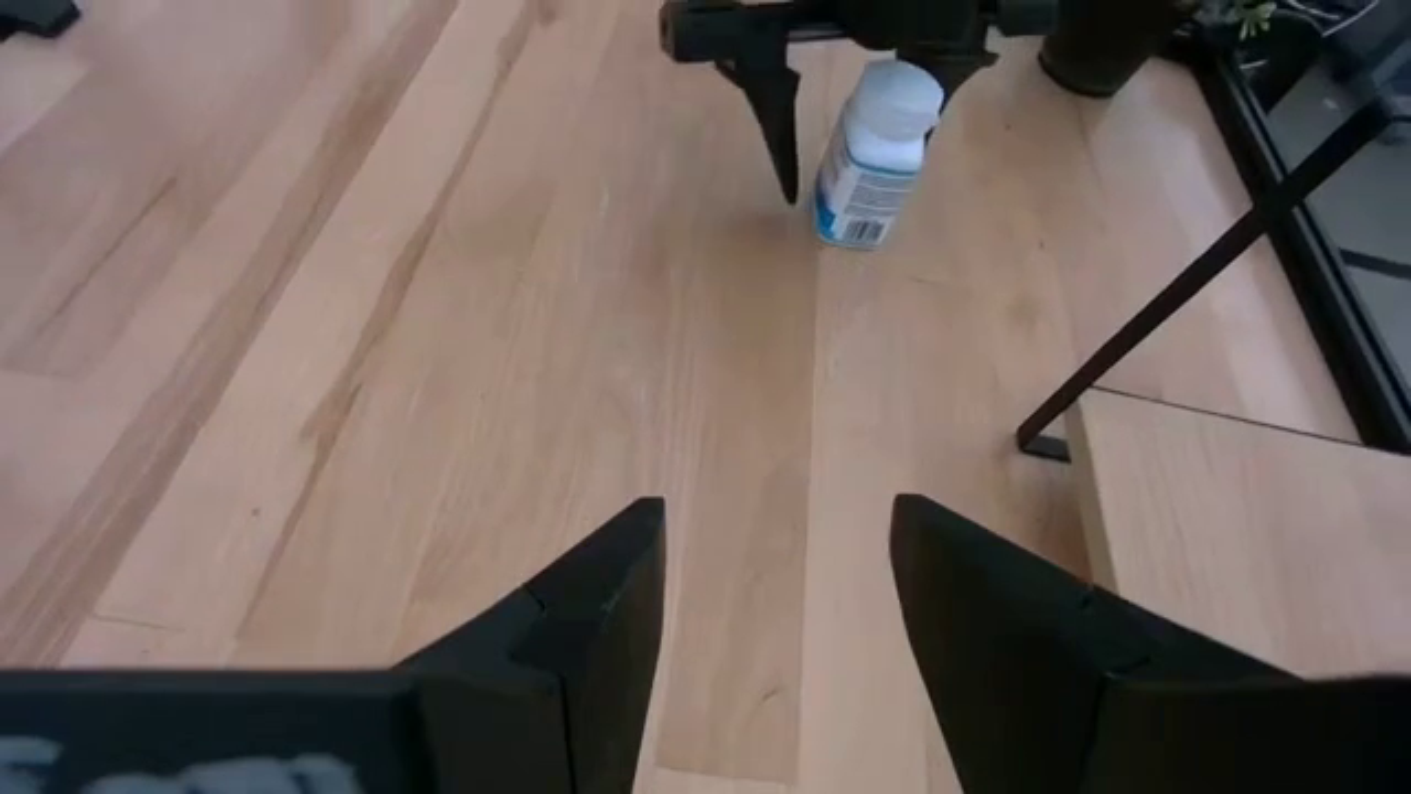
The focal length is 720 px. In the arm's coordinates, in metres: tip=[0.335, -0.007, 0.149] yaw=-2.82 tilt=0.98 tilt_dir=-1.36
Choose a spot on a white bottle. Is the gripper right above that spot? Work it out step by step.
White bottle: pixel (869, 168)
Spot straight below the gripper: (660, 729)
Offset right in the picture ≈ 0.083 m
Offset up in the picture ≈ 0.239 m
Picture right, in the arm's axes = (cos(yaw), sin(yaw)) = (cos(-2.82), sin(-2.82)) = (-0.949, -0.316)
Picture up, in the arm's axes = (-sin(yaw), cos(yaw)) = (0.316, -0.949)
Move = offset right · picture right + offset up · picture up = 0.083 · (-0.949, -0.316) + 0.239 · (0.316, -0.949) = (-0.003, -0.253) m
Target = tip + move = (0.335, -0.007) + (-0.003, -0.253) = (0.332, -0.260) m
Length of the move = √((-0.003)² + (-0.253)²) = 0.253 m
Lined up (within 0.02 m)? 0.253 ≥ 0.02, so no
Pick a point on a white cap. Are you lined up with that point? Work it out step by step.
White cap: pixel (898, 95)
Spot straight below the gripper: (660, 729)
Offset right in the picture ≈ 0.086 m
Offset up in the picture ≈ 0.251 m
Picture right, in the arm's axes = (cos(yaw), sin(yaw)) = (cos(-2.82), sin(-2.82)) = (-0.949, -0.316)
Picture up, in the arm's axes = (-sin(yaw), cos(yaw)) = (0.316, -0.949)
Move = offset right · picture right + offset up · picture up = 0.086 · (-0.949, -0.316) + 0.251 · (0.316, -0.949) = (-0.002, -0.265) m
Target = tip + move = (0.335, -0.007) + (-0.002, -0.265) = (0.333, -0.272) m
Length of the move = √((-0.002)² + (-0.265)²) = 0.265 m
Lined up (within 0.02 m)? 0.265 ≥ 0.02, so no
